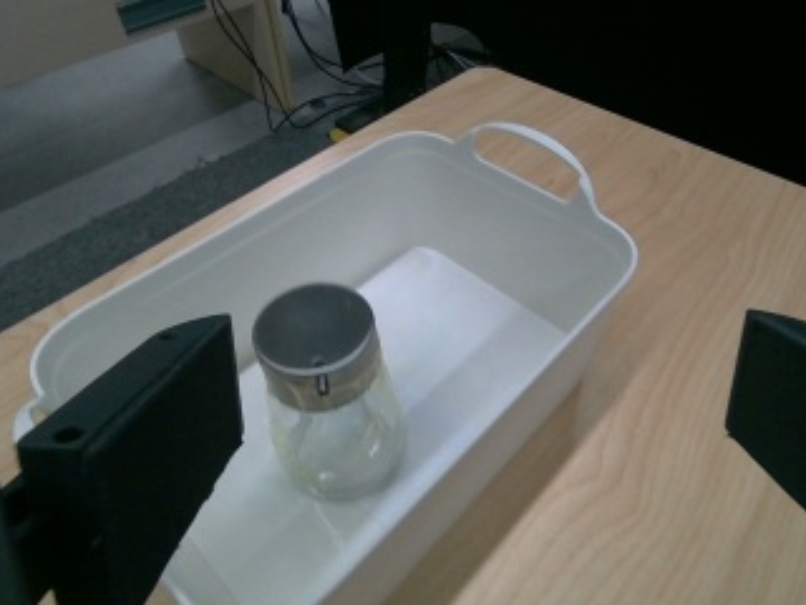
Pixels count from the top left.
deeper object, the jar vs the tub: The tub
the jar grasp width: 5.2 cm
